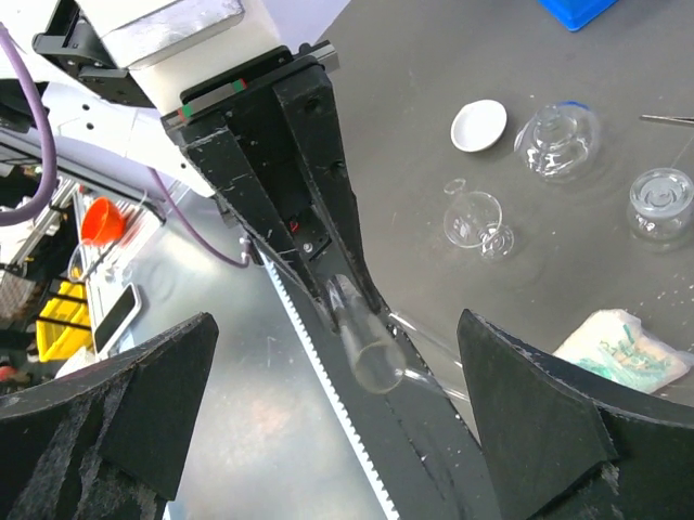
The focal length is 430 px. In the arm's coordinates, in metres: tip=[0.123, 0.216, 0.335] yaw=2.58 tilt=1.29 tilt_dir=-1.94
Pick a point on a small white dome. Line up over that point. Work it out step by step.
Small white dome: pixel (479, 124)
Where the gripper would land: (390, 339)
Error right in the image: about -0.010 m (as if seen from straight overhead; perspective puts the point's pixel right of the landing spot)
Error up in the image: about 0.294 m
Image right, in the arm's axes = (cos(yaw), sin(yaw)) = (cos(2.58), sin(2.58)) = (-0.846, 0.533)
Image up, in the arm's axes = (-sin(yaw), cos(yaw)) = (-0.533, -0.846)
Move = error right * image right + error up * image up = -0.010 * (-0.846, 0.533) + 0.294 * (-0.533, -0.846) = (-0.148, -0.254) m
Goal = tip + move = (0.123, 0.216) + (-0.148, -0.254) = (-0.025, -0.038) m
Distance to move = sqrt((-0.148)^2 + (-0.254)^2) = 0.294 m
Lined up to begin with (within 0.02 m)? 0.294 >= 0.02, so no
